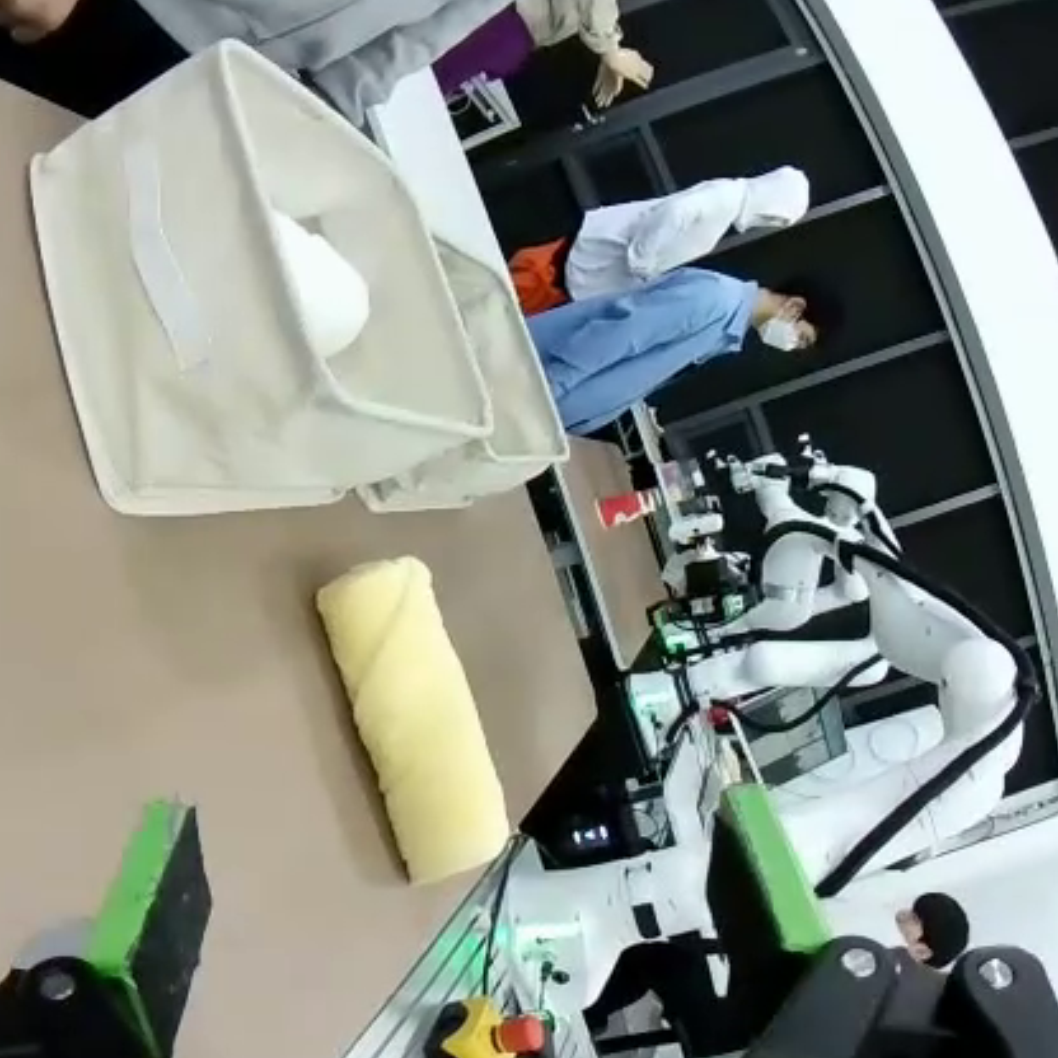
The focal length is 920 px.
What width must the gripper clear to close on the yellow towel near x=415, y=754? Tell me briefly.

0.078 meters wide.

For this image, determine the depth of the yellow towel near x=415, y=754. Tell me briefly.

The yellow towel near x=415, y=754 sits about 0.583 meters away.

Can u tell how long the yellow towel near x=415, y=754 is
Tell me briefly.

I'd put the yellow towel near x=415, y=754 at 0.210 meters.

What's the distance to the basket near x=232, y=319 from the camera position? Tell me briefly.

Its depth is about 0.416 meters.

